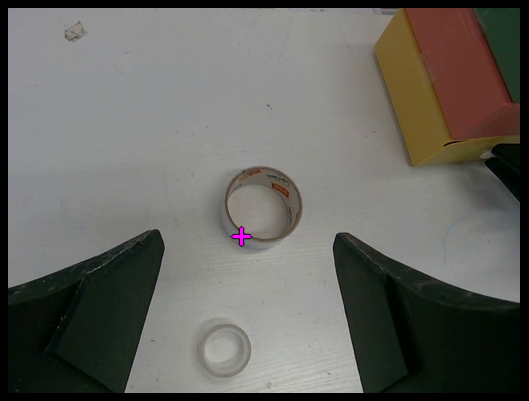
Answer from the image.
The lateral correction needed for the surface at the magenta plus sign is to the left.
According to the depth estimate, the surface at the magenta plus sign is 12.7in from the camera.
